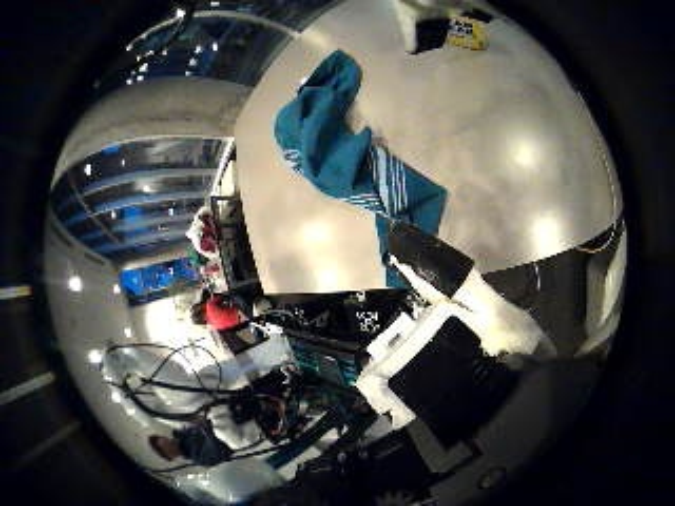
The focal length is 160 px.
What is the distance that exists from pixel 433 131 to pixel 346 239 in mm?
240

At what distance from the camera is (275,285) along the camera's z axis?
549 millimetres

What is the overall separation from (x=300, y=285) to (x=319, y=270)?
0.333ft

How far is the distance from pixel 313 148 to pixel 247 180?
50.7 cm

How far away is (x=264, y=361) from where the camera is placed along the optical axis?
0.396 meters

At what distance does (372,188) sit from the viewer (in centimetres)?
22.3

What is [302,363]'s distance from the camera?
42.7 cm

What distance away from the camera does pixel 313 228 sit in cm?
37.2

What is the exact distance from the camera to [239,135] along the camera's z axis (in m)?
0.608

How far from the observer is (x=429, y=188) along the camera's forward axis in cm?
18.8

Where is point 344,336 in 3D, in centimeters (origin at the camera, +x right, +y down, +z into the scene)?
(1.7, 19.1, 32.5)

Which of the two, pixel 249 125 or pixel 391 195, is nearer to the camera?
pixel 391 195

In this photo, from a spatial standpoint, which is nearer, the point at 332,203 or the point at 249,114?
the point at 332,203

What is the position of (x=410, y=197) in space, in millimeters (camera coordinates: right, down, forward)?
(98, -70, 197)

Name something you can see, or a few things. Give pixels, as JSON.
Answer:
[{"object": "white table", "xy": [496, 159]}]

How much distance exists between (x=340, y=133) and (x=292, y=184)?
0.196 m

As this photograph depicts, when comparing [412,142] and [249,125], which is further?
[249,125]

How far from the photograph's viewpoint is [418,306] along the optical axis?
54.1 centimetres
